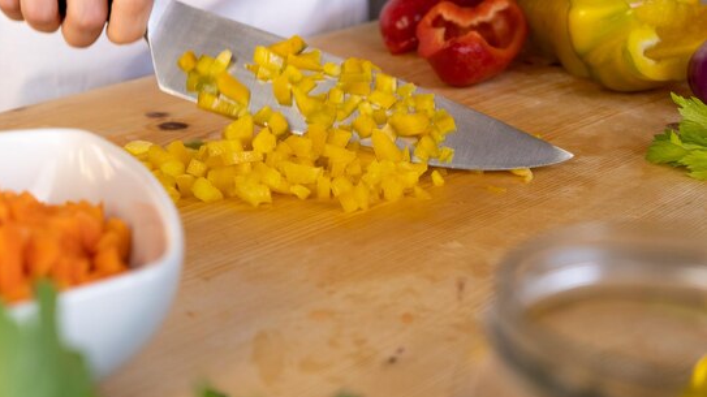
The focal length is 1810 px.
### Please report how much more distance separates the camera from the surface at (24, 68) than from the yellow pepper piece at (220, 106). [cm] Digits only.
19

### How much distance separates the camera from the surface at (301, 346)? [cm] Digits only.
65

### How far away does the surface at (332, 220) sit from the point where this was shot? [cm] Digits only.
75

### The surface at (490, 33) — depth? [cm] Digits only.
92

### Not the pixel distance, the real one: how far is the yellow pepper piece at (220, 106) from the surface at (24, 68)? [cm] Digits only.
23

### Measure the straight-line distance from the surface at (490, 33) to the surface at (332, 220). [cm] Digits only.
22

